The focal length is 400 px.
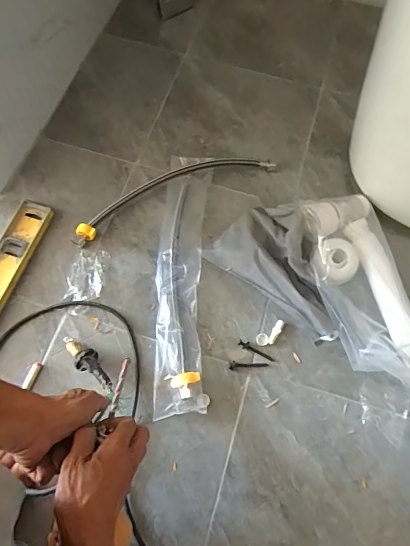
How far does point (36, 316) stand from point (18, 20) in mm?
554

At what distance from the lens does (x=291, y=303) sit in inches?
23.96

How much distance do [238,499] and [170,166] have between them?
1.776 ft

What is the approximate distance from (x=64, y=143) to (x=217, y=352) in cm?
48.4

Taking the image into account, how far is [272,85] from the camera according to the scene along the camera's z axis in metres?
0.81

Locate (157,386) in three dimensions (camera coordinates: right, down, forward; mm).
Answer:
(-70, 164, 589)

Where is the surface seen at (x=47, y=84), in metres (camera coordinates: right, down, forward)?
(-0.341, -0.409, 0.862)

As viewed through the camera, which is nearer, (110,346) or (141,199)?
(110,346)

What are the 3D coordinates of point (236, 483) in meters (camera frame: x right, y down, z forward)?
(0.043, 0.284, 0.550)

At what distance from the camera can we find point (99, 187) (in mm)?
707

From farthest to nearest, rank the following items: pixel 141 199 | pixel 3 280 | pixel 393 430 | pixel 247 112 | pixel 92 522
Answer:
pixel 247 112, pixel 141 199, pixel 3 280, pixel 393 430, pixel 92 522

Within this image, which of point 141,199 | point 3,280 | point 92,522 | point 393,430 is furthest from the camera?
point 141,199

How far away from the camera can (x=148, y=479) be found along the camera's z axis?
0.55 meters

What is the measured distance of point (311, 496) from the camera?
542 mm

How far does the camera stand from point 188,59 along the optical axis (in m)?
0.86

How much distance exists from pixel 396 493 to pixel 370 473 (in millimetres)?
38

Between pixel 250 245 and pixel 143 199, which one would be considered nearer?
pixel 250 245

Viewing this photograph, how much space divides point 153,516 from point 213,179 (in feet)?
1.75

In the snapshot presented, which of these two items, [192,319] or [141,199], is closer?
[192,319]

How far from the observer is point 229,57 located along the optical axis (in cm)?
84.3

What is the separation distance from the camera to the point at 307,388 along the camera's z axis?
0.60 metres

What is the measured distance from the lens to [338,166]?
74.0cm

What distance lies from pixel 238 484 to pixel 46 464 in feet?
0.84
